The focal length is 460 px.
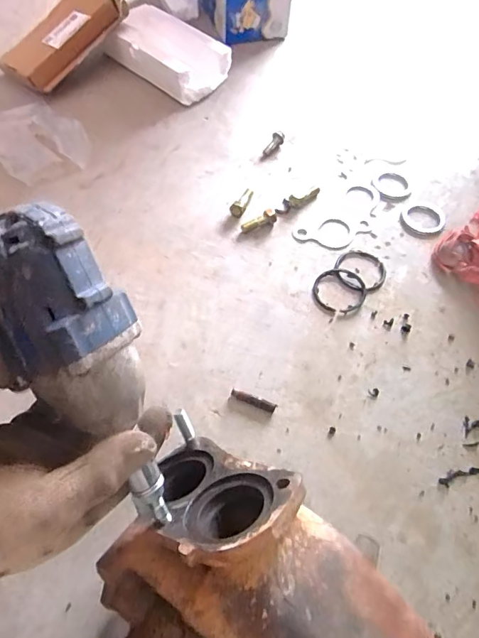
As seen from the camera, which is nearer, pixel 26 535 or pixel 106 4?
pixel 26 535

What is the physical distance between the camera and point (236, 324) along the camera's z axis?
1.694 ft

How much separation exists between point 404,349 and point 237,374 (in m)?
0.19

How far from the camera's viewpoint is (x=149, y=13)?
0.77m

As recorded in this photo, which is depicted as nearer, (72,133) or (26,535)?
(26,535)

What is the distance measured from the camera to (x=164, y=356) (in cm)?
49.4

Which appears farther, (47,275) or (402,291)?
(402,291)

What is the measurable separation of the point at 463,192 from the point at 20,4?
920mm

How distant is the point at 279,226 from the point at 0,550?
47.5cm

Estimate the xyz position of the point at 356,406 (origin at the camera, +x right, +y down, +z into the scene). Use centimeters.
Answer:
(11.9, 8.9, 47.0)

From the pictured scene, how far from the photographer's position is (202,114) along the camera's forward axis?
725mm

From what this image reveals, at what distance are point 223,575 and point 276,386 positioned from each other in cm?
22.1

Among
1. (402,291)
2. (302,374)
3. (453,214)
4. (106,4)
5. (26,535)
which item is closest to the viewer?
(26,535)

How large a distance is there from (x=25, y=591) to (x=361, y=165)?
64.0 centimetres

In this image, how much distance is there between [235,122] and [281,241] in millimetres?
252

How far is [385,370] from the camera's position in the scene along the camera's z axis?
49.4 cm

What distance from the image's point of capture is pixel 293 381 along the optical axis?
482mm

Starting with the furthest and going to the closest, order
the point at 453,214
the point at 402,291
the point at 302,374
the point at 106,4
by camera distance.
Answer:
the point at 106,4
the point at 453,214
the point at 402,291
the point at 302,374

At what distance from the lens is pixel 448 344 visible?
51.4cm

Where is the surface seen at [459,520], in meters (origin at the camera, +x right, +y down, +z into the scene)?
(0.197, 0.180, 0.414)

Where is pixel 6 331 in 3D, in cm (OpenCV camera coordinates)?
(-12.2, 0.6, 24.1)

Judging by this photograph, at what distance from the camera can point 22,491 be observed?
9.19 inches

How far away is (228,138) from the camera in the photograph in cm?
70.3
